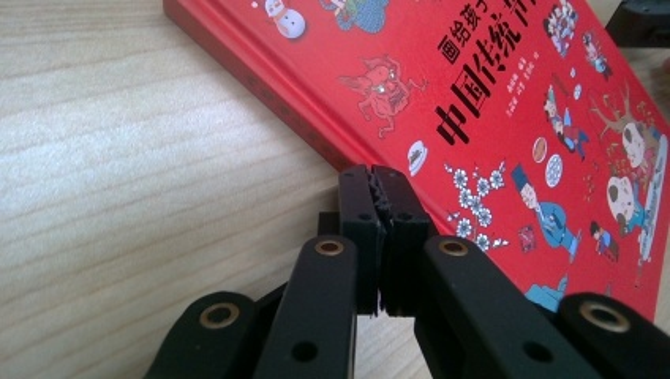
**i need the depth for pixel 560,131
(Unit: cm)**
15.6 centimeters or so.

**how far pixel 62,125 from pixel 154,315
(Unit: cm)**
Around 5.1 centimeters, point to point.

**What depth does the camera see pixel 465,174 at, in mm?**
118 millimeters, roughly.

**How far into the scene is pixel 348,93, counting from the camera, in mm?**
Estimated at 108 millimeters.

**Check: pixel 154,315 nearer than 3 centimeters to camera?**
No

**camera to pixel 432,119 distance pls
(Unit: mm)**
About 120 millimeters.

